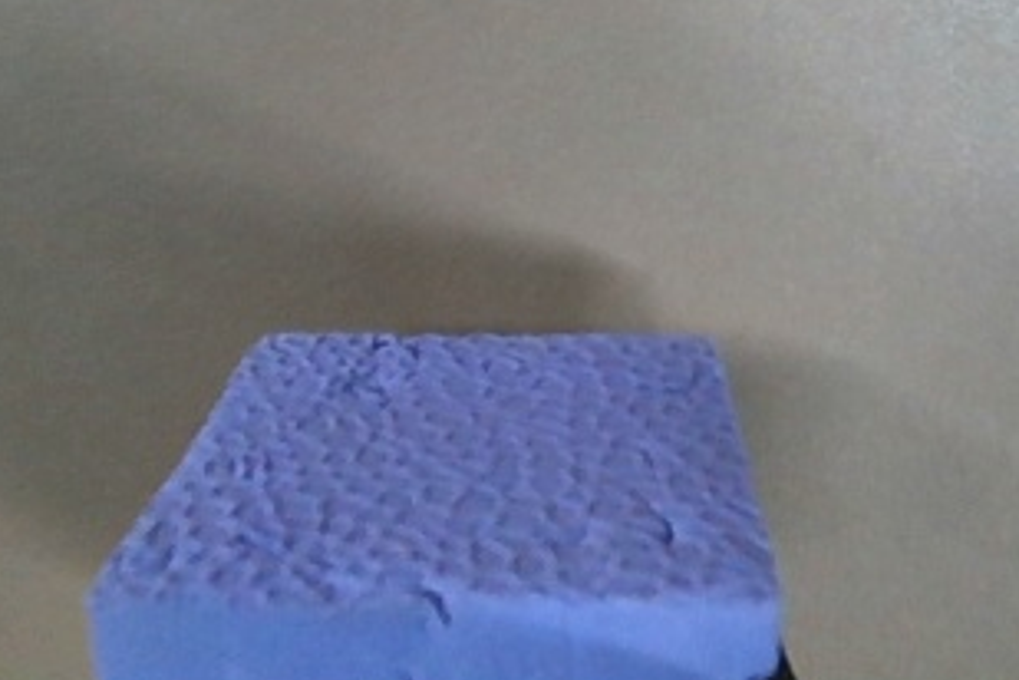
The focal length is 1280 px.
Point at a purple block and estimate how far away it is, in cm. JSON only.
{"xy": [436, 618], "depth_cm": 10.2}
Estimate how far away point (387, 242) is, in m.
0.190
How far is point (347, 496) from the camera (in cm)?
11.8
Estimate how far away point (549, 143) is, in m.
0.185
